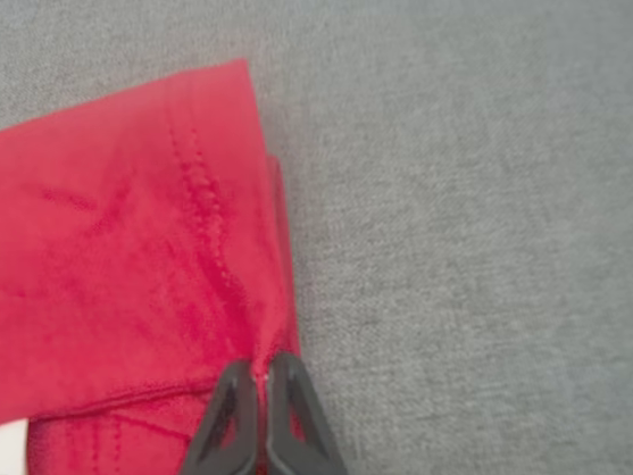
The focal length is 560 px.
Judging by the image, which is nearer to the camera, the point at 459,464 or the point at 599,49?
the point at 459,464

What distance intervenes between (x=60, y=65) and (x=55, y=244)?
76 millimetres

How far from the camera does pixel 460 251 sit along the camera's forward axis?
0.368 ft

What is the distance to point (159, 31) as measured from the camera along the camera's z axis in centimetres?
17.4

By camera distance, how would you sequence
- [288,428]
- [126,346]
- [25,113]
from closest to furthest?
[288,428], [126,346], [25,113]

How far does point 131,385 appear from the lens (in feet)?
0.343

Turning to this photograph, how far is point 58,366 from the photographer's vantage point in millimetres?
110

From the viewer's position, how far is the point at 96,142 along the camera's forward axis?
5.23 inches

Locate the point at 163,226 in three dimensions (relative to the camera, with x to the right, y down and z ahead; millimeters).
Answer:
(-33, -2, 120)

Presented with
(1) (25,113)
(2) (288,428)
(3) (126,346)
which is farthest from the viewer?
(1) (25,113)

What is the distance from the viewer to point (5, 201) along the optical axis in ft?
0.441

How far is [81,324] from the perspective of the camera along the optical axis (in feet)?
0.373

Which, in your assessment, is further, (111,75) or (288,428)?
(111,75)

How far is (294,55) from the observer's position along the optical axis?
0.154m

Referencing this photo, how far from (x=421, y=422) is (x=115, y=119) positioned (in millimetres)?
97

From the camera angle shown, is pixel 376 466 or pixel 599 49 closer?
pixel 376 466

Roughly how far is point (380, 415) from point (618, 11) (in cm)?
10.9

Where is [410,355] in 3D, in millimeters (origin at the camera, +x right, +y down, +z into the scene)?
(17, 21, 102)

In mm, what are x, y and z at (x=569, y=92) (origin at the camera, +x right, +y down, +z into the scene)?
(53, -30, 130)

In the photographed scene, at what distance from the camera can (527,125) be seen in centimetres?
12.7

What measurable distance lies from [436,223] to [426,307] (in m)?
0.019

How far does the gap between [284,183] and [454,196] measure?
0.119 ft

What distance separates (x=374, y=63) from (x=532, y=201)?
0.055m
